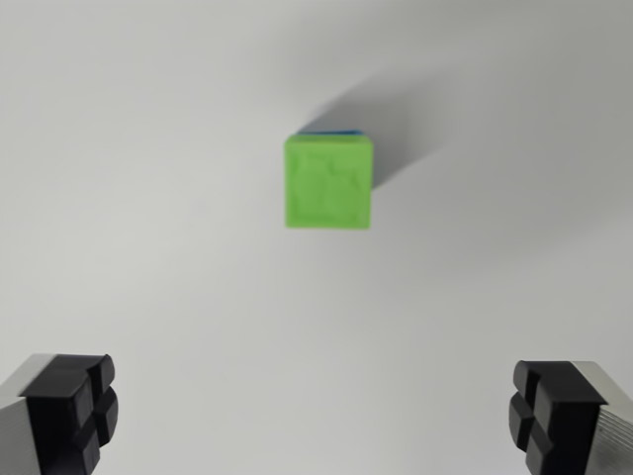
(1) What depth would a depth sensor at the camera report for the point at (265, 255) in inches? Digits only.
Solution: 17.1
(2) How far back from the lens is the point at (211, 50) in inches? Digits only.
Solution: 15.2
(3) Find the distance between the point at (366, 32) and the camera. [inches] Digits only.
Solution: 15.0
